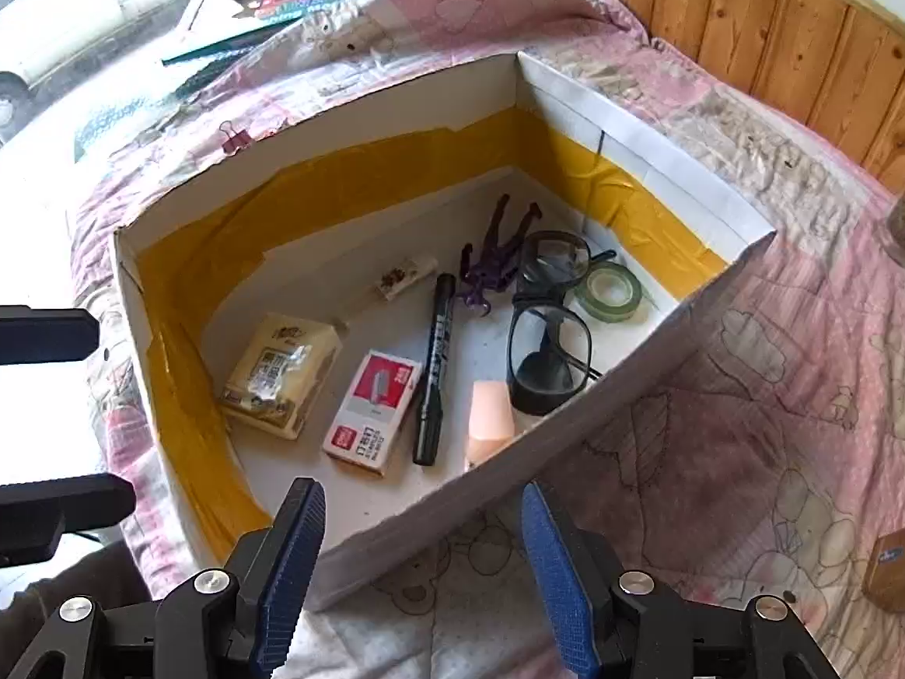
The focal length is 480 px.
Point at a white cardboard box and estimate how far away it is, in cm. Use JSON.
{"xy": [647, 199], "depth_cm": 27.3}
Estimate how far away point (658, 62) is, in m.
0.507
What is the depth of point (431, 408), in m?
0.284
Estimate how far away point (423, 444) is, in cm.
27.6
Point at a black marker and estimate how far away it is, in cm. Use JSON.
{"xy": [439, 339], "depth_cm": 30.6}
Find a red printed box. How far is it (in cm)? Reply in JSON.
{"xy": [361, 434], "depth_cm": 27.7}
